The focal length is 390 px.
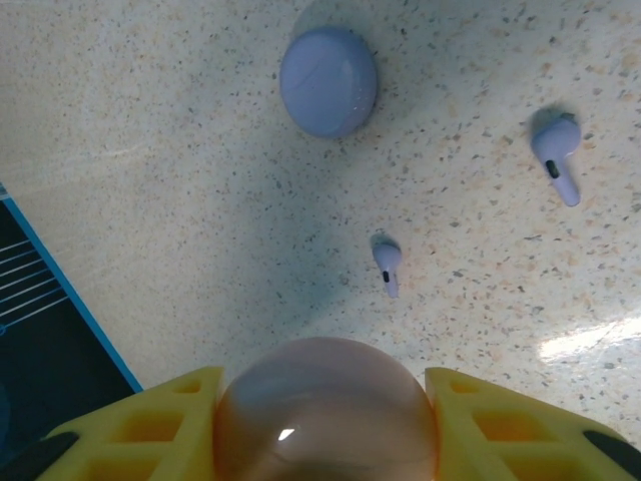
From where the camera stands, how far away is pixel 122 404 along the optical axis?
0.240ft

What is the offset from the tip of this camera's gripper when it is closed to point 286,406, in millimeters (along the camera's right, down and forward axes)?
(-8, -4, -19)

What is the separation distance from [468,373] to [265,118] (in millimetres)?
185

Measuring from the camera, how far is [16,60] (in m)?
0.387

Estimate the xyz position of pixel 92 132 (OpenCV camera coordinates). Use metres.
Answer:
(-0.209, -0.102, 0.355)

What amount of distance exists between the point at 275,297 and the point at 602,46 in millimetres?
231

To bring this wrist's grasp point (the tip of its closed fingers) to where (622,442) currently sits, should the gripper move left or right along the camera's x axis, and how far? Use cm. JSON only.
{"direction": "right", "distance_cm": 4.5}

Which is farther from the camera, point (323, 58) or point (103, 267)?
point (103, 267)

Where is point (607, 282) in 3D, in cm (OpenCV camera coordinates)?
(11.6, 1.5, 15.8)

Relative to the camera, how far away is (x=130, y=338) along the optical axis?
50.6 cm

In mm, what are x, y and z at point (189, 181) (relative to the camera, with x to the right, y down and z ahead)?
(-100, -47, 296)

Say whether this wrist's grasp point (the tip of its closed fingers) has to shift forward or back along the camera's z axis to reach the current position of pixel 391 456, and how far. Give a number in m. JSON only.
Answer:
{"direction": "back", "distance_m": 0.019}

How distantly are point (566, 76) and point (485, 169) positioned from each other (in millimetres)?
44

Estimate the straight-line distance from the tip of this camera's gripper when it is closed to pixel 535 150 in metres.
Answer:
0.117

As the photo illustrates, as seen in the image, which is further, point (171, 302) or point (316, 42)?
point (171, 302)

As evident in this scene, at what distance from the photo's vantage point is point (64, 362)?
58.5 centimetres

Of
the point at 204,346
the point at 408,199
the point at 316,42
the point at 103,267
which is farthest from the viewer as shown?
the point at 103,267

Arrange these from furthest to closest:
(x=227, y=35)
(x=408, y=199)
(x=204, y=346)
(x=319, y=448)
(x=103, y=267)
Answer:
(x=103, y=267) → (x=204, y=346) → (x=227, y=35) → (x=408, y=199) → (x=319, y=448)

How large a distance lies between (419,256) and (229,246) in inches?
6.05

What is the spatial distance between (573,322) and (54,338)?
67.5cm

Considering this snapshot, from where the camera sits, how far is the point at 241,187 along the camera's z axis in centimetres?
26.5

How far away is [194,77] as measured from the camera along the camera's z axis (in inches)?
9.86

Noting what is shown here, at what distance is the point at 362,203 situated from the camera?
0.701ft

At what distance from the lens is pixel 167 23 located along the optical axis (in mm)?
245

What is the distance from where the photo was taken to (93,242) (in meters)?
0.453

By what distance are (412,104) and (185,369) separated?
15.19 inches

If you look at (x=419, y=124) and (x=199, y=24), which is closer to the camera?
(x=419, y=124)
